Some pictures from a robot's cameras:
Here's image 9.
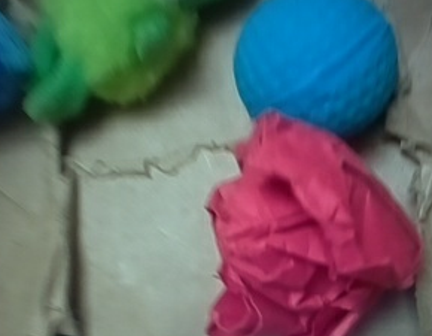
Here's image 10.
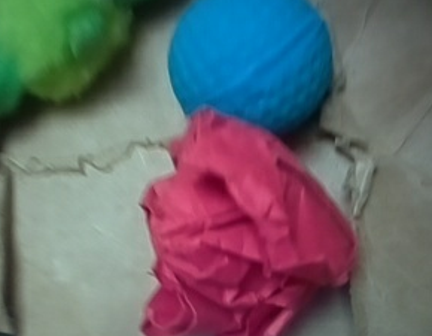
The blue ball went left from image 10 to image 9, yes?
No
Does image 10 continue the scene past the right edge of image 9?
Yes
